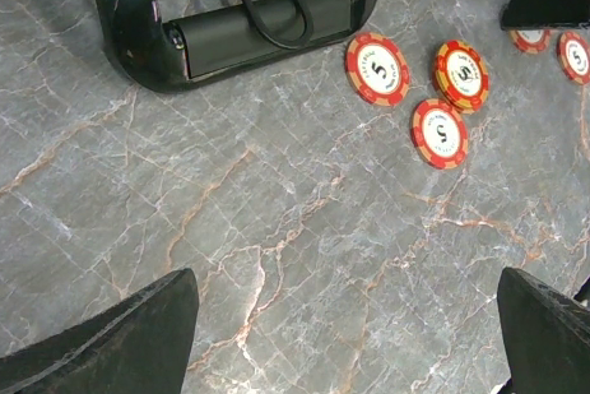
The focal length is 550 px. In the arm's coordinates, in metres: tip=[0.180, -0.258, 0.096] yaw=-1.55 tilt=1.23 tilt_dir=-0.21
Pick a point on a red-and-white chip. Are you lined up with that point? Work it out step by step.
Red-and-white chip: pixel (441, 137)
Going straight down, the gripper lands at: (229, 311)
Error right in the image ~ 0.113 m
Error up in the image ~ 0.101 m
Image right, in the arm's axes = (cos(yaw), sin(yaw)) = (cos(-1.55), sin(-1.55)) = (0.021, -1.000)
Image up, in the arm's axes = (-sin(yaw), cos(yaw)) = (1.000, 0.021)
Move = error right * image right + error up * image up = 0.113 * (0.021, -1.000) + 0.101 * (1.000, 0.021) = (0.103, -0.111) m
Target = tip + move = (0.180, -0.258) + (0.103, -0.111) = (0.283, -0.369) m
Length of the move = sqrt(0.103**2 + (-0.111)**2) = 0.151 m
Lined up (within 0.02 m)? 0.151 >= 0.02, so no
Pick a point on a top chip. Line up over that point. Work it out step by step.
Top chip: pixel (377, 69)
Going straight down, the gripper lands at: (229, 311)
Error right in the image ~ 0.069 m
Error up in the image ~ 0.127 m
Image right, in the arm's axes = (cos(yaw), sin(yaw)) = (cos(-1.55), sin(-1.55)) = (0.021, -1.000)
Image up, in the arm's axes = (-sin(yaw), cos(yaw)) = (1.000, 0.021)
Move = error right * image right + error up * image up = 0.069 * (0.021, -1.000) + 0.127 * (1.000, 0.021) = (0.128, -0.066) m
Target = tip + move = (0.180, -0.258) + (0.128, -0.066) = (0.308, -0.324) m
Length of the move = sqrt(0.128**2 + (-0.066)**2) = 0.144 m
Lined up before moving (within 0.02 m)? 0.144 >= 0.02, so no
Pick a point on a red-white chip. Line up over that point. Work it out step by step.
Red-white chip: pixel (530, 40)
Going straight down, the gripper lands at: (229, 311)
Error right in the image ~ 0.197 m
Error up in the image ~ 0.190 m
Image right, in the arm's axes = (cos(yaw), sin(yaw)) = (cos(-1.55), sin(-1.55)) = (0.021, -1.000)
Image up, in the arm's axes = (-sin(yaw), cos(yaw)) = (1.000, 0.021)
Move = error right * image right + error up * image up = 0.197 * (0.021, -1.000) + 0.190 * (1.000, 0.021) = (0.194, -0.193) m
Target = tip + move = (0.180, -0.258) + (0.194, -0.193) = (0.374, -0.451) m
Length of the move = sqrt(0.194**2 + (-0.193)**2) = 0.274 m
Lined up before moving (within 0.02 m)? 0.274 >= 0.02, so no
